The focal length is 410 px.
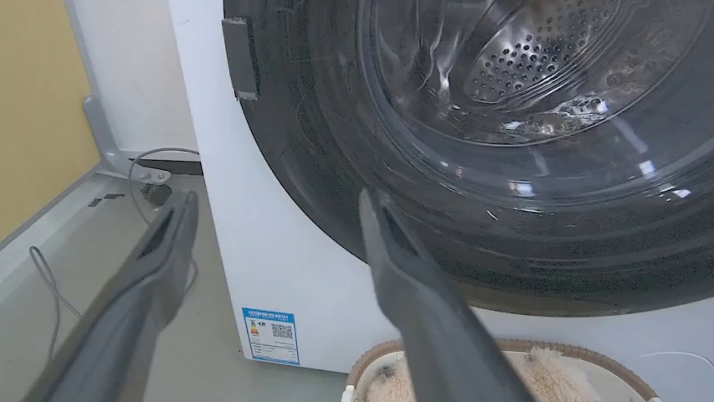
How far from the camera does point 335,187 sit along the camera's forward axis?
36.2cm

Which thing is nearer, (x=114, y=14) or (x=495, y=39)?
(x=495, y=39)

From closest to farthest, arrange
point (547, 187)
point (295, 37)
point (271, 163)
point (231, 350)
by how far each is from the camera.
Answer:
point (295, 37) → point (271, 163) → point (547, 187) → point (231, 350)

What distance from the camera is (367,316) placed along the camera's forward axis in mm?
497

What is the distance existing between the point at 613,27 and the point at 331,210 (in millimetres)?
276

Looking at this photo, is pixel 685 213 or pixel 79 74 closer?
pixel 685 213

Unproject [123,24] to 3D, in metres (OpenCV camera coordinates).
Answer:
(-0.523, -0.398, 0.827)

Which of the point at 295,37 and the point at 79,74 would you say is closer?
the point at 295,37

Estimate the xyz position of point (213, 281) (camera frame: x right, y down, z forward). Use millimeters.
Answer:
(-268, 153, 745)

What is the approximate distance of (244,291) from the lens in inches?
19.35

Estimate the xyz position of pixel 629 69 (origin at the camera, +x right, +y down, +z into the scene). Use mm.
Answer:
(228, -112, 372)

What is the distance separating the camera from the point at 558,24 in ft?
1.16

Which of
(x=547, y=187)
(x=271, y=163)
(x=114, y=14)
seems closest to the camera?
(x=271, y=163)

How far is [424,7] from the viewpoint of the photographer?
334 millimetres

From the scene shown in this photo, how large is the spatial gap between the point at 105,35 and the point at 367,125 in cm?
81.9

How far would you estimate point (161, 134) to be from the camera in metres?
0.99

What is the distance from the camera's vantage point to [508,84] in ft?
1.25

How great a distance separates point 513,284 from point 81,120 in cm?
96.4

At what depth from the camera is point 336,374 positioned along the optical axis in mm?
604

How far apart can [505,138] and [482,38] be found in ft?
0.32

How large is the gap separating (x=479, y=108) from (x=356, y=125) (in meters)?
0.12

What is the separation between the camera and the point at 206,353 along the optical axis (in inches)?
24.53

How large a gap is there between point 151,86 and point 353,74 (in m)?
0.78
